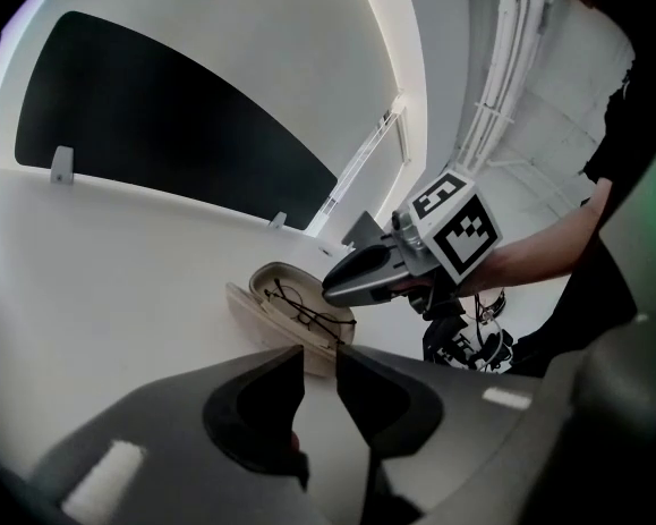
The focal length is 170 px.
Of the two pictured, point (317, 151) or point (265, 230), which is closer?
point (265, 230)

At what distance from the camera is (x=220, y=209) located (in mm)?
365

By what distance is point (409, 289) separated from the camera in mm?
169

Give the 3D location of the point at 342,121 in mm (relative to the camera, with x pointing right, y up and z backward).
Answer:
(66, 610, -623)

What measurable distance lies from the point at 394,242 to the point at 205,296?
0.764 ft

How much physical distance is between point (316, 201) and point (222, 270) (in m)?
0.442

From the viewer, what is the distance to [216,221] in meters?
0.326

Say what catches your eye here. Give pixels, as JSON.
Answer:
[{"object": "case", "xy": [253, 311]}]

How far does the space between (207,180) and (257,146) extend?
131mm

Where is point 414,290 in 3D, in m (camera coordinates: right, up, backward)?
(0.097, -0.032, -0.180)

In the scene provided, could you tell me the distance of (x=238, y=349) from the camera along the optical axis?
150 millimetres

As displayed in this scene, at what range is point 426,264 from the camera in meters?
0.141

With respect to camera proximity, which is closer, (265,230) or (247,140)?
(247,140)

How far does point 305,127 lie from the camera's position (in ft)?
1.736

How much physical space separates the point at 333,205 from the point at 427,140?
3.051ft

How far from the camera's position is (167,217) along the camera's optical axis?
0.223m

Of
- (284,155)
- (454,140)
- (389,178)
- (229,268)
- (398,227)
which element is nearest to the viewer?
(398,227)

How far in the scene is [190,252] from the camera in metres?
0.208
